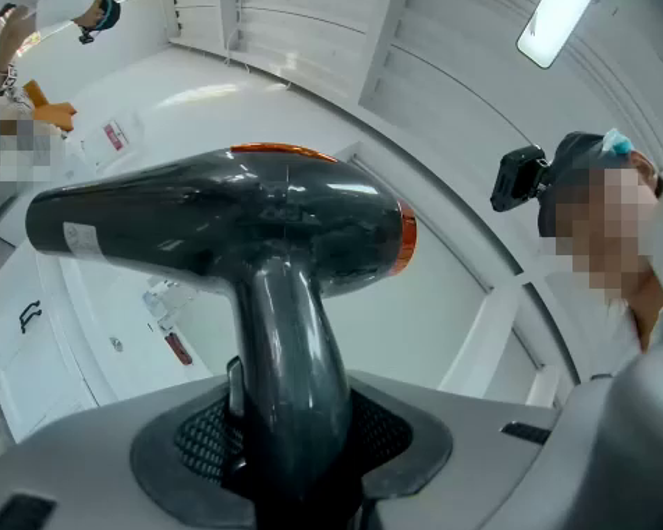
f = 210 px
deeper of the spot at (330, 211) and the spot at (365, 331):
spot at (365, 331)
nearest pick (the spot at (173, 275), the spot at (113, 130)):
spot at (173, 275)
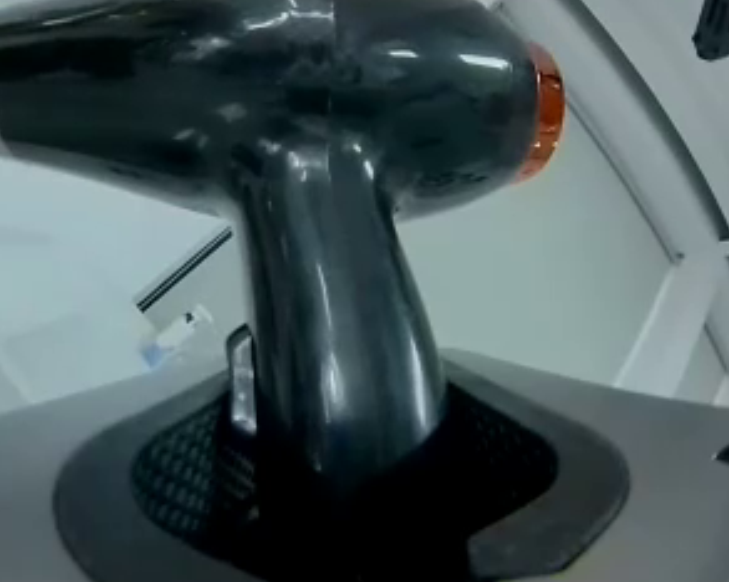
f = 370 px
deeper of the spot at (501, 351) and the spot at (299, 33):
spot at (501, 351)
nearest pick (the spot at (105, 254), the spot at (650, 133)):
spot at (105, 254)
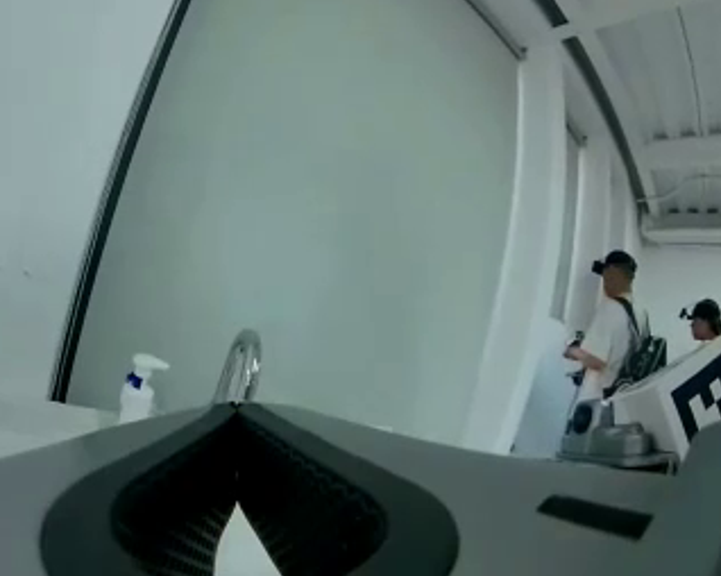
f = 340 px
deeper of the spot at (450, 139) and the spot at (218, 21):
spot at (450, 139)
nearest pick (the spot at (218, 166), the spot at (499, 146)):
spot at (218, 166)
